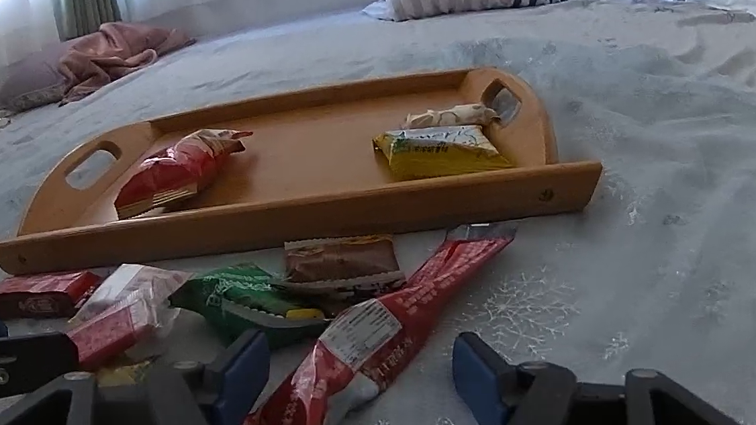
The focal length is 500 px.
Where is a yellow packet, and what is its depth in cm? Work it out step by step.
Location: (448, 150)
Endpoints: (385, 155), (495, 147)
Size in the image = √((495 − 385)² + (155 − 147)²) = 110 px
Actual size ≈ 6.1 cm
Depth = focal length × actual size / size in the image = 500 × 6.1 / 110 = 27.7 cm
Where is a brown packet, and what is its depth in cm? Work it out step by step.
Location: (325, 266)
Endpoints: (285, 268), (397, 263)
Size in the image = √((397 − 285)² + (268 − 263)²) = 112 px
Actual size ≈ 4.8 cm
Depth = focal length × actual size / size in the image = 500 × 4.8 / 112 = 21.4 cm
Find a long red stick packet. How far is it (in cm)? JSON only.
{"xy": [373, 338], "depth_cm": 15.7}
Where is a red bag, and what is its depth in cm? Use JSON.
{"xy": [172, 175], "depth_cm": 27.9}
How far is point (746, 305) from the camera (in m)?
0.143
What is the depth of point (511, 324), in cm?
17.3
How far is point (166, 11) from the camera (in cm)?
164.8
